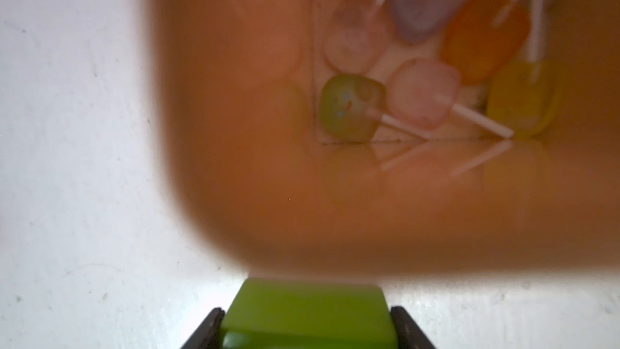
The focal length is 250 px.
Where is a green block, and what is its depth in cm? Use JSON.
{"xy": [310, 340], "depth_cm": 7.7}
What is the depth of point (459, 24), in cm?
8.1
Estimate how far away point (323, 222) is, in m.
0.109
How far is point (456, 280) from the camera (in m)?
0.109
